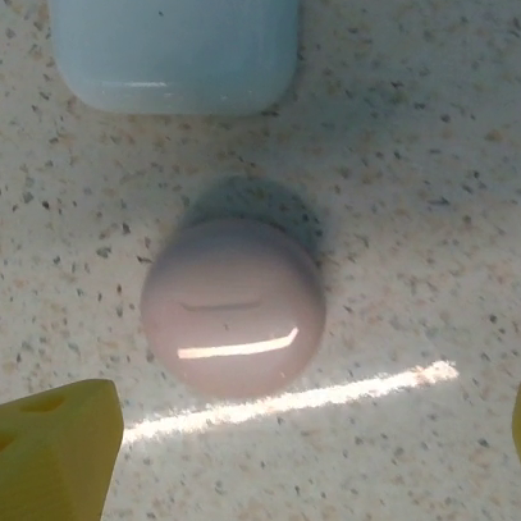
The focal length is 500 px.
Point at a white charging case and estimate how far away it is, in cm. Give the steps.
Pixel: (174, 12)
Edge pixels: (50, 16), (297, 16)
Span in the image = 297 - 50 = 247 px
True span ≈ 5.8 cm
Depth = focal length · true span / span in the image = 500 · 5.8 / 247 = 11.7 cm
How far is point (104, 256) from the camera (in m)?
0.146
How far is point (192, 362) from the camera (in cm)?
12.9
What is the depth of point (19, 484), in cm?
6.4
